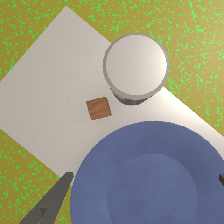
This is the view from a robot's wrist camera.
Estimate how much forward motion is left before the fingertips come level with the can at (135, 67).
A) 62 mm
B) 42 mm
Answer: A
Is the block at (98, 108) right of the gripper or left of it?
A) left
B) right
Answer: A
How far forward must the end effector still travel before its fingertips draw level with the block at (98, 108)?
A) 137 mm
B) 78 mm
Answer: A
